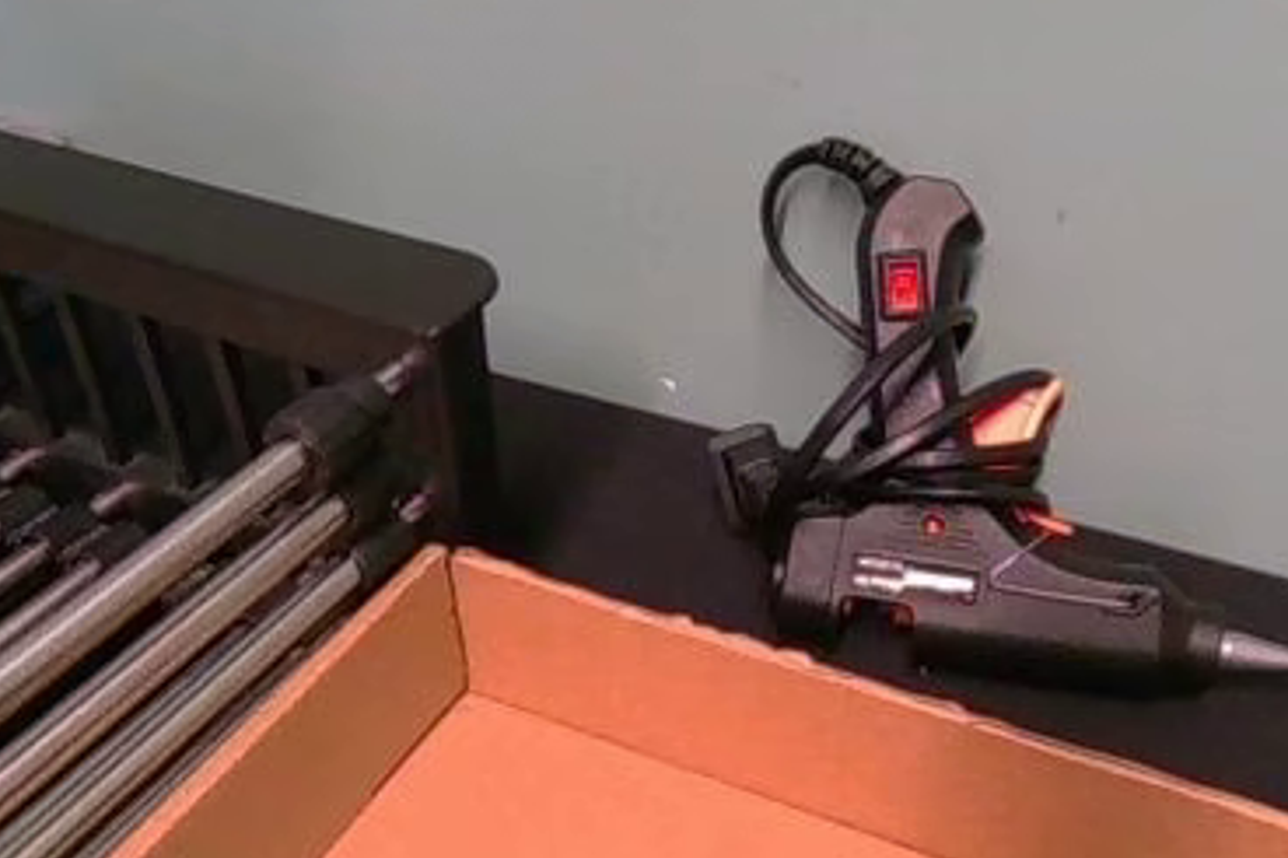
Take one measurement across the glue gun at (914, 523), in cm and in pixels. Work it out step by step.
Physical span ≈ 8.3 cm
Opposite edges: (779, 629), (1063, 407)
Span in pixels = √((1063 - 779)² + (629 - 407)²) = 360 px
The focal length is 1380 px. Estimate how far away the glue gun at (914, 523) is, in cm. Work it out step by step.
Depth = focal length × physical span / span in pixels = 1380 × 8.3 / 360 = 31.8 cm
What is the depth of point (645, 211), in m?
0.364
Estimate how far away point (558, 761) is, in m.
0.293
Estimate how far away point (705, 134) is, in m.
0.342
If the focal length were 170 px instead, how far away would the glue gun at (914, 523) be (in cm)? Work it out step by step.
Depth = focal length × physical span / span in pixels = 170 × 8.3 / 360 = 3.9 cm
